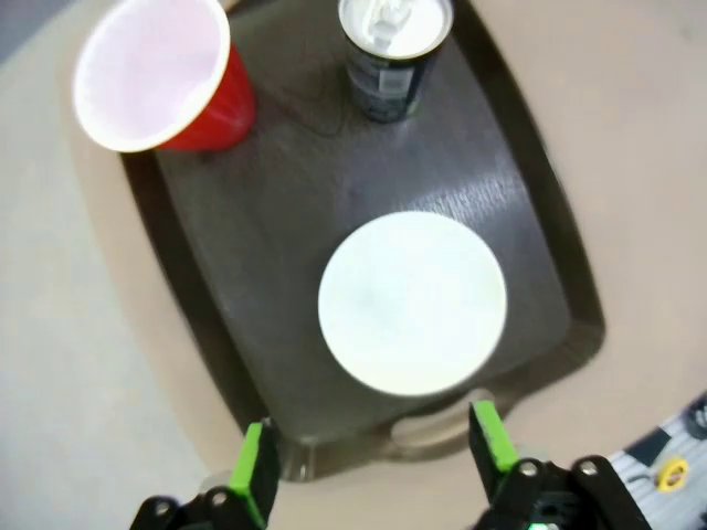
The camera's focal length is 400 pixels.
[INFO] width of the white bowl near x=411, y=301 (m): 0.114
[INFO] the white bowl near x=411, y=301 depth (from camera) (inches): 9.3
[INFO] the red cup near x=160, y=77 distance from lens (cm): 21.0
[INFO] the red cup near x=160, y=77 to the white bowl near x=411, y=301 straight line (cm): 20.9
